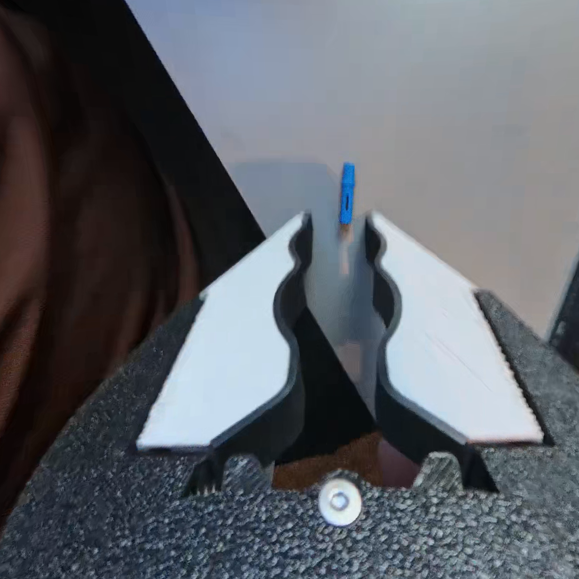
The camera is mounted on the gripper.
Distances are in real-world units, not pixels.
How much is the distance from the spot at pixel 340,282 to the spot at pixel 430,173? I'd say 5.8 cm.
closer one? the spot at pixel 522,454 / the spot at pixel 344,76 The spot at pixel 522,454 is nearer the lens.
Is the spot at pixel 497,436 in front of the spot at pixel 340,282, as seen from the camera? Write 1 for yes and 0 for no. 1
the spot at pixel 430,173 further than 30 cm from cam
Write 1 for yes and 0 for no. 0
